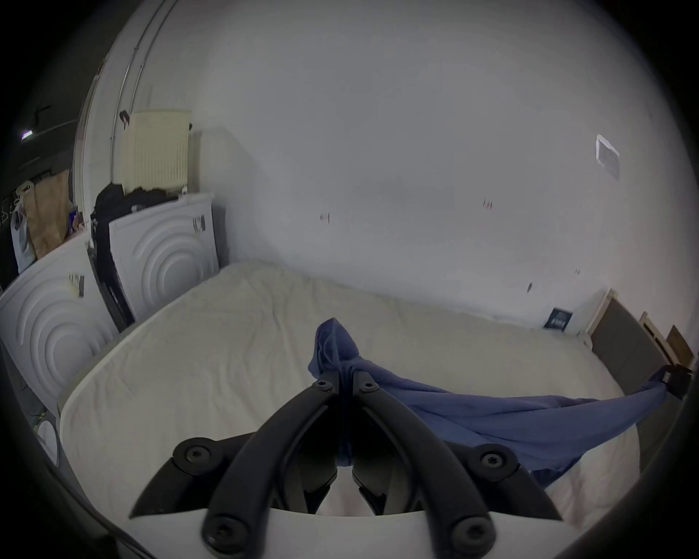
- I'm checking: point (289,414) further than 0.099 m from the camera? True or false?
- false
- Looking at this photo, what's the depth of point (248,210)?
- 0.961 m
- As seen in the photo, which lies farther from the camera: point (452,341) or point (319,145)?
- point (319,145)
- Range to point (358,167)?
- 0.740 m
